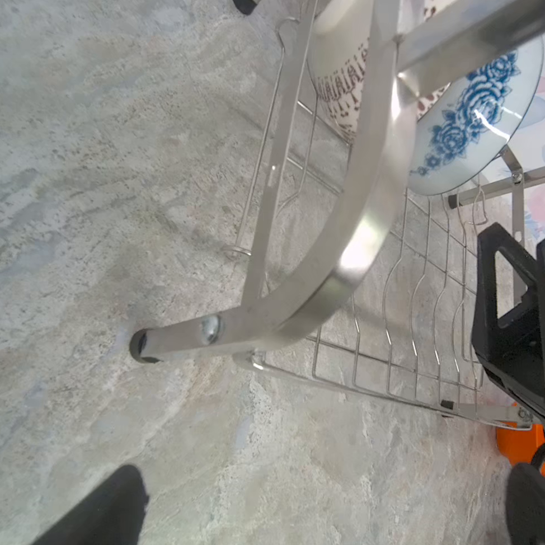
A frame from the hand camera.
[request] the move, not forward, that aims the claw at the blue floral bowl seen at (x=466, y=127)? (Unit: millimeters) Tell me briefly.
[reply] Move the gripper 78 mm right and 58 mm up.
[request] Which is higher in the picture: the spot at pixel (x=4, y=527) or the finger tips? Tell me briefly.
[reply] In the picture, the finger tips appear higher than the spot at pixel (x=4, y=527).
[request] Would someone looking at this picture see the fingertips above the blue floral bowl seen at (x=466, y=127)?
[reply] No.
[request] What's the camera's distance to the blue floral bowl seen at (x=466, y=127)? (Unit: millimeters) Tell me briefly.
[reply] Its depth is about 209 mm.
